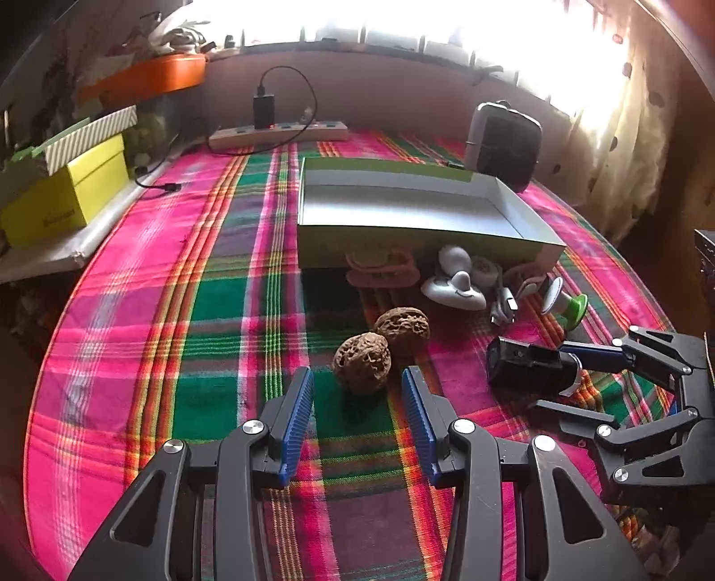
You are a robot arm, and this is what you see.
| range to pixel (x=388, y=257) | 175 mm |
| farther item, pixel (x=423, y=265) vs pixel (x=320, y=191) | Pixel (x=320, y=191) |
| more remote of pixel (x=378, y=328) and pixel (x=406, y=128) | Pixel (x=406, y=128) |
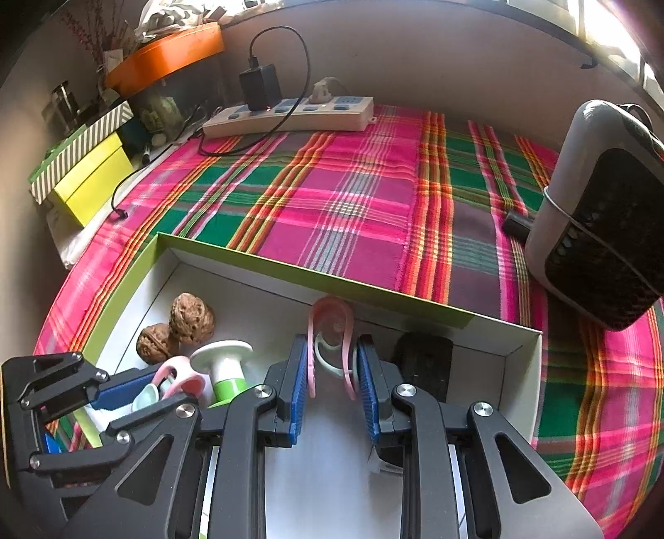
| range to pixel (x=404, y=222) | 175 mm |
| farther item, pixel (x=280, y=452) vs pixel (x=454, y=430) | Pixel (x=280, y=452) |
| more remote of pixel (x=448, y=289) and pixel (x=461, y=377) | Pixel (x=448, y=289) |
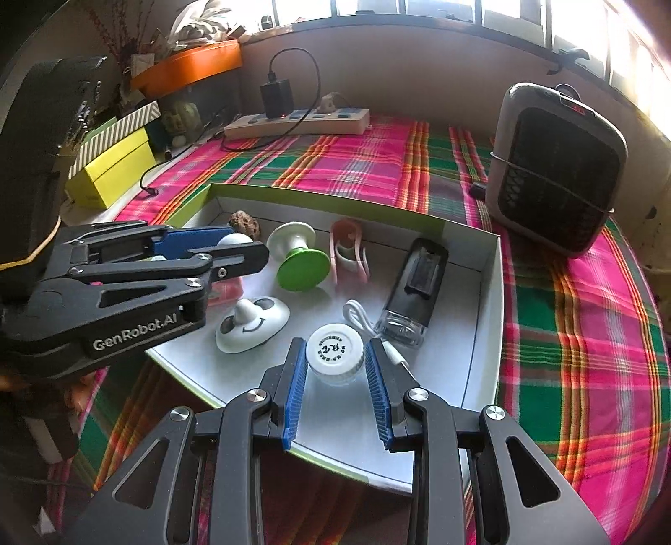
| range to pixel (x=291, y=114) | 370 mm |
| farther item, pixel (x=261, y=168) vs pixel (x=186, y=232) | Pixel (x=261, y=168) |
